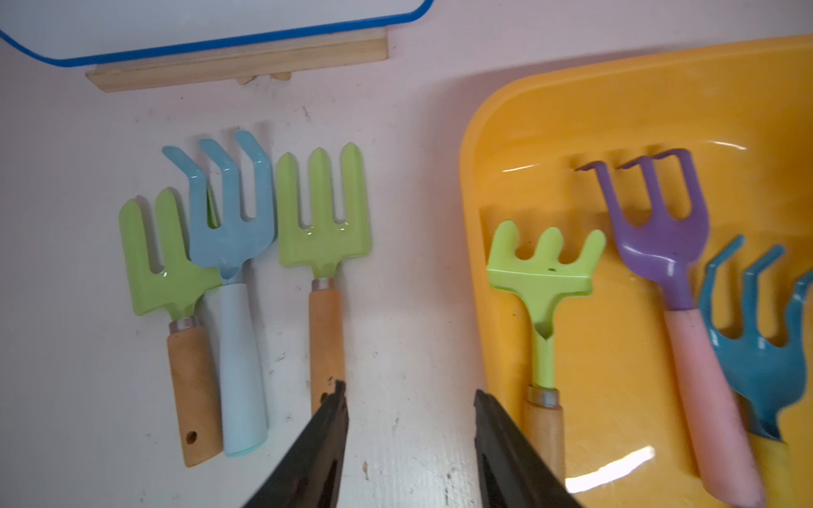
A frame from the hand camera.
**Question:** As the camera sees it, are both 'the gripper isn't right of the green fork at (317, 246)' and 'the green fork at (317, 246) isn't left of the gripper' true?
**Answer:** no

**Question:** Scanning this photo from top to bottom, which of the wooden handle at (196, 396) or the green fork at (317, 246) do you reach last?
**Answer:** the wooden handle

